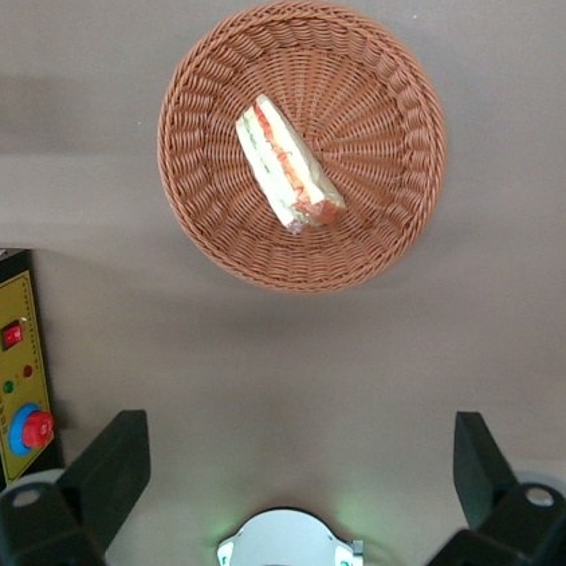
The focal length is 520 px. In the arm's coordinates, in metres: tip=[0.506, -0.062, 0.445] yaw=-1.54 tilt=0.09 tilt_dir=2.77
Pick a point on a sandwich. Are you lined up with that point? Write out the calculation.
Sandwich: pixel (286, 168)
Spot straight below the gripper: (344, 205)
Error right in the image: about -0.052 m
Error up in the image: about 0.049 m
Image right, in the arm's axes = (cos(yaw), sin(yaw)) = (cos(-1.54), sin(-1.54)) = (0.031, -1.000)
Image up, in the arm's axes = (-sin(yaw), cos(yaw)) = (1.000, 0.031)
Move = error right * image right + error up * image up = -0.052 * (0.031, -1.000) + 0.049 * (1.000, 0.031) = (0.047, 0.054) m
New position = tip + move = (0.506, -0.062) + (0.047, 0.054) = (0.553, -0.008) m
Length of the move = sqrt(0.047^2 + 0.054^2) = 0.072 m
Lined up (within 0.02 m)? 0.072 >= 0.02, so no
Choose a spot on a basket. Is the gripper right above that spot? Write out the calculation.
Basket: pixel (200, 211)
Spot straight below the gripper: (344, 205)
Error right in the image: about -0.155 m
Error up in the image: about -0.002 m
Image right, in the arm's axes = (cos(yaw), sin(yaw)) = (cos(-1.54), sin(-1.54)) = (0.031, -1.000)
Image up, in the arm's axes = (-sin(yaw), cos(yaw)) = (1.000, 0.031)
Move = error right * image right + error up * image up = -0.155 * (0.031, -1.000) + (-0.002) * (1.000, 0.031) = (-0.007, 0.155) m
New position = tip + move = (0.506, -0.062) + (-0.007, 0.155) = (0.499, 0.093) m
Length of the move = sqrt((-0.007)^2 + 0.155^2) = 0.155 m
Lined up (within 0.02 m)? 0.155 >= 0.02, so no
